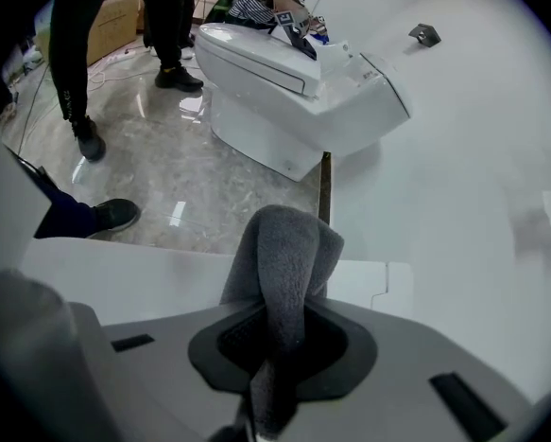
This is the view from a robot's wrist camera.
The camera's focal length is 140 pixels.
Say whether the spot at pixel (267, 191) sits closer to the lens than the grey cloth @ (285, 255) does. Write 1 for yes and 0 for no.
0
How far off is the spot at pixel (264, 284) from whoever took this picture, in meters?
0.090
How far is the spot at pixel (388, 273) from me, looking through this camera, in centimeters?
18.0
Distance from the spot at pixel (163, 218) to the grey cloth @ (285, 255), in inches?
22.5
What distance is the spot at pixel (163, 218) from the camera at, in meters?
0.467
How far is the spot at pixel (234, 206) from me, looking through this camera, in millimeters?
600
